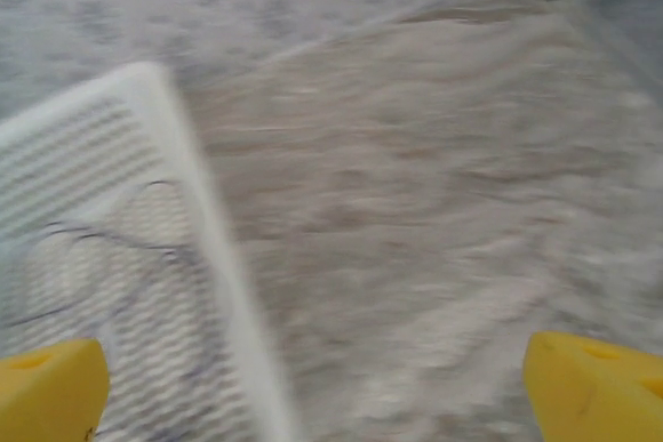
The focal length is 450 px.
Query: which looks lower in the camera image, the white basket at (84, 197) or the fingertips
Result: The fingertips
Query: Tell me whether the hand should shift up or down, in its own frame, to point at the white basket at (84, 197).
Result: Down
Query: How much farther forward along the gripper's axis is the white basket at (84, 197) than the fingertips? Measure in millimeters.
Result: 308 mm
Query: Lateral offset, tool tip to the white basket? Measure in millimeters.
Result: Left: 214 mm
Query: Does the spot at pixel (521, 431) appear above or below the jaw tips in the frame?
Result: Below
